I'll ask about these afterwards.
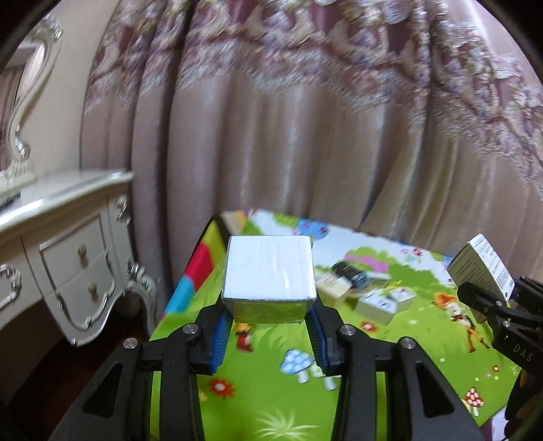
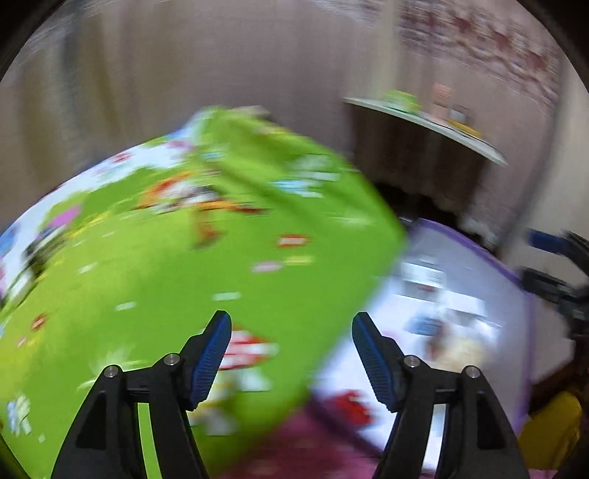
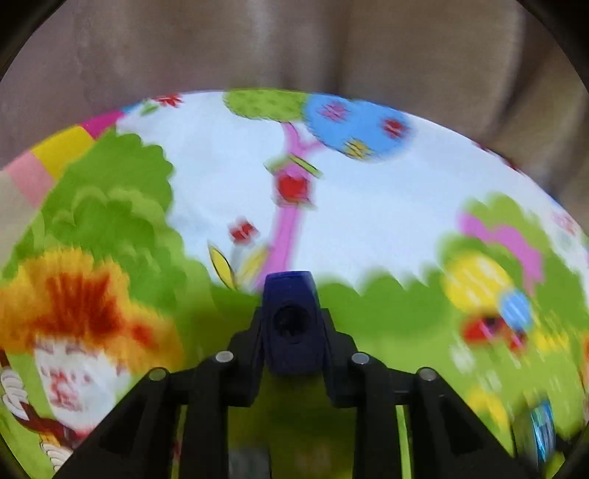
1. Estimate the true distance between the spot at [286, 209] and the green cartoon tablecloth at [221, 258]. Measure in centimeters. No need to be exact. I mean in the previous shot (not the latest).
12
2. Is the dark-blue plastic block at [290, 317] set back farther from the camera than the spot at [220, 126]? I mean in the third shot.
No.
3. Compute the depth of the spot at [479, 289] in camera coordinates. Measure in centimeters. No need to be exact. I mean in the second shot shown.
27
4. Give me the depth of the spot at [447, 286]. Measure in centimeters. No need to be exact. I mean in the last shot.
14
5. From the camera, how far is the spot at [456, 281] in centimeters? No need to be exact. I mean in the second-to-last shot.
28
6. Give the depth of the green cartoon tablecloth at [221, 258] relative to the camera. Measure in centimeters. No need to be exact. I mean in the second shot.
26
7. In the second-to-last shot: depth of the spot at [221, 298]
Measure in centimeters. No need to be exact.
22
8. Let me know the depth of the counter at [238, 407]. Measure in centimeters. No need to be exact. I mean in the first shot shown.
19
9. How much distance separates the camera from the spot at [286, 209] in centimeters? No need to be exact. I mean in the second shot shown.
32
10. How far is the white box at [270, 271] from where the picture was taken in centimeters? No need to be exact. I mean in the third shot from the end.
9
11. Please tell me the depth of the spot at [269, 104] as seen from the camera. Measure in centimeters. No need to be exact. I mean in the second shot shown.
60
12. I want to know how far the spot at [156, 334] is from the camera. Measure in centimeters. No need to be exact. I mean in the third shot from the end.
22
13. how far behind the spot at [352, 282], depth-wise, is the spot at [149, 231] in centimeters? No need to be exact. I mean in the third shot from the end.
18
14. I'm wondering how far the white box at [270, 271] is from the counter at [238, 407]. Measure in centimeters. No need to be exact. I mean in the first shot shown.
22
